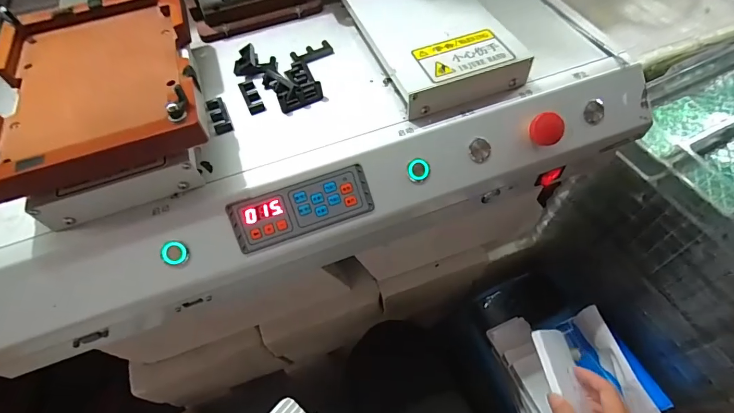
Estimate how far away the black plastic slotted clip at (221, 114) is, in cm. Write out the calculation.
Edges: (213, 98), (225, 133)
True span ≈ 3.4 cm
Apparent span = √((225 − 213)² + (133 − 98)²) = 37 px
Focal length ≈ 390 px
Depth = focal length × true span / apparent span = 390 × 3.4 / 37 = 35.8 cm
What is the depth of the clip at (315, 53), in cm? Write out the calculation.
Edges: (292, 60), (331, 46)
True span ≈ 4.4 cm
Apparent span = √((331 − 292)² + (60 − 46)²) = 41 px
Depth = focal length × true span / apparent span = 390 × 4.4 / 41 = 41.9 cm
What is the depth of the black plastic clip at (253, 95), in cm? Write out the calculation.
Edges: (245, 81), (259, 113)
True span ≈ 3.4 cm
Apparent span = √((259 − 245)² + (113 − 81)²) = 35 px
Depth = focal length × true span / apparent span = 390 × 3.4 / 35 = 37.9 cm
